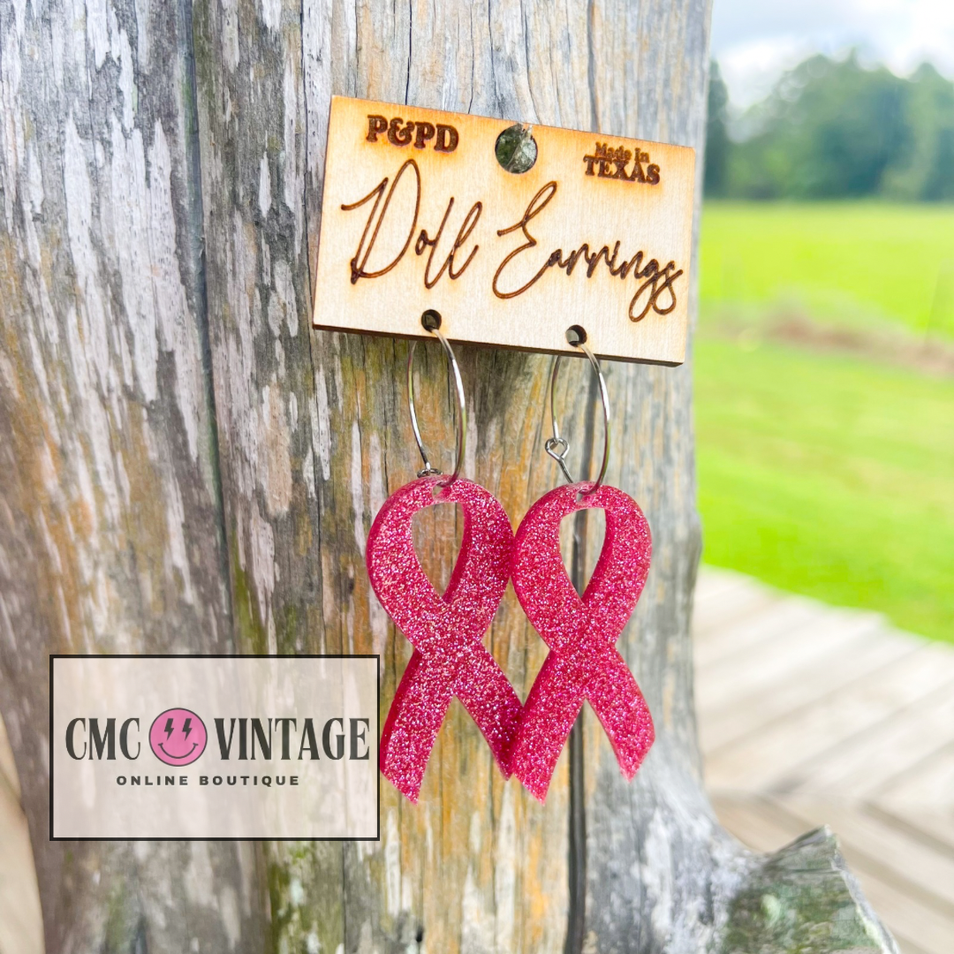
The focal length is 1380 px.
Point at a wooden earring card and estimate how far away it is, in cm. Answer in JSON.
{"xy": [503, 234], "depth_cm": 20.5}
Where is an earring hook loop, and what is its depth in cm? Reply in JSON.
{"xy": [455, 373], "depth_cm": 20.0}
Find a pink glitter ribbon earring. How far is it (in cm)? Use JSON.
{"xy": [442, 613], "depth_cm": 21.0}
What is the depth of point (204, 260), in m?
0.226
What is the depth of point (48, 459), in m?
0.241
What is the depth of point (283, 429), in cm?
22.3
